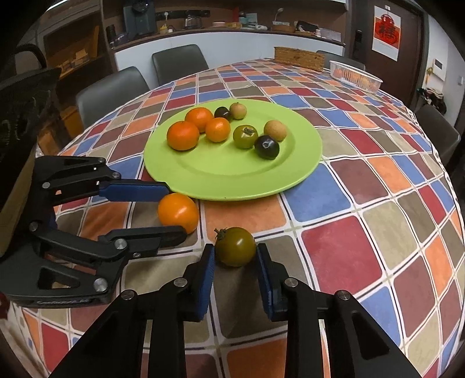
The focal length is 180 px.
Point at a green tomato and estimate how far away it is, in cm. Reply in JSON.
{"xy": [235, 247], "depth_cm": 11.0}
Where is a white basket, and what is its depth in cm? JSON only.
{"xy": [356, 76], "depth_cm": 48.0}
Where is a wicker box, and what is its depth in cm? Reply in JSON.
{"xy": [299, 58], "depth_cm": 63.9}
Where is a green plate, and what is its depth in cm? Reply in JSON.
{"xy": [232, 180], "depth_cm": 16.4}
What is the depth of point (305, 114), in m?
0.282
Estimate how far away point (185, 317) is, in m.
0.065
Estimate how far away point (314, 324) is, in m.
0.050
